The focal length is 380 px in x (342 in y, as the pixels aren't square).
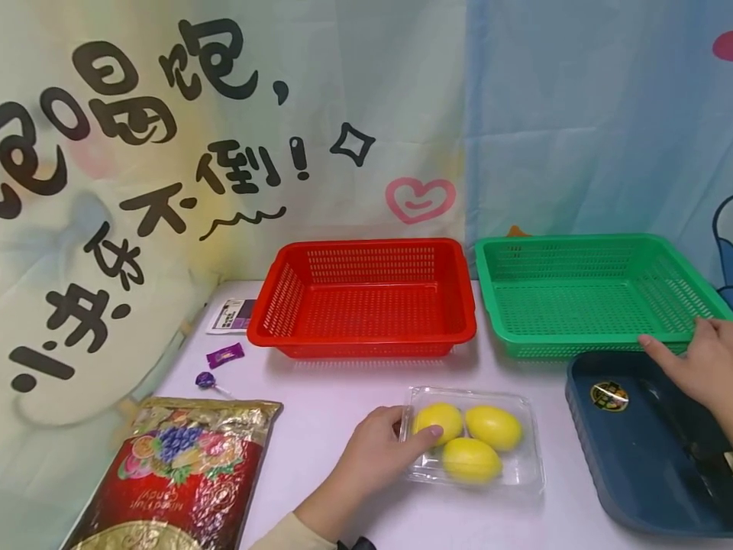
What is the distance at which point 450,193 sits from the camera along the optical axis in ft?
2.088

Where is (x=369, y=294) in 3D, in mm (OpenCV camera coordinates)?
(6, 43, 758)

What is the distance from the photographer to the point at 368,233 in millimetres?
734

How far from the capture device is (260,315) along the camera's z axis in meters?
0.609

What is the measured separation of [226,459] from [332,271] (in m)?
0.395

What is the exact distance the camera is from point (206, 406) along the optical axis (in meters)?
0.565

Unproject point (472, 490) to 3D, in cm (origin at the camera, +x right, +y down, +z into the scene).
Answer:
(13.1, 29.8, 46.0)

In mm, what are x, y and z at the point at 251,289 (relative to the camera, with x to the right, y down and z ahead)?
(-236, 33, 798)

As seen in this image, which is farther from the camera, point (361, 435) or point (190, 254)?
point (190, 254)

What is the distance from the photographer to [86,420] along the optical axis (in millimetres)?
517

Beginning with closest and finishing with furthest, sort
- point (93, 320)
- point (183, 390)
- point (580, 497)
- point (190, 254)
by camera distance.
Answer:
point (580, 497) → point (93, 320) → point (183, 390) → point (190, 254)

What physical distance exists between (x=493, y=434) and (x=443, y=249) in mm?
362

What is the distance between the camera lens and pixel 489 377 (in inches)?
23.47

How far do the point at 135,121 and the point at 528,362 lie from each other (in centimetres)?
68.3

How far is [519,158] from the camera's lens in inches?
22.23

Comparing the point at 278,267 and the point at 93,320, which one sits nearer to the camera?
the point at 93,320

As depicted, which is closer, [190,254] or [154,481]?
[154,481]

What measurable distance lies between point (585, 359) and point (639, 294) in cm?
20.0

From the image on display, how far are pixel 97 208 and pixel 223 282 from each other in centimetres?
33.1

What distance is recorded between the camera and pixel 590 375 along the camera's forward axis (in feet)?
1.841

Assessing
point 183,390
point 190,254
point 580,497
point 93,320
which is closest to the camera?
point 580,497

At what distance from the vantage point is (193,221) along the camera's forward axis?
65.8 centimetres

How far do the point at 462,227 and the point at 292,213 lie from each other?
1.006ft
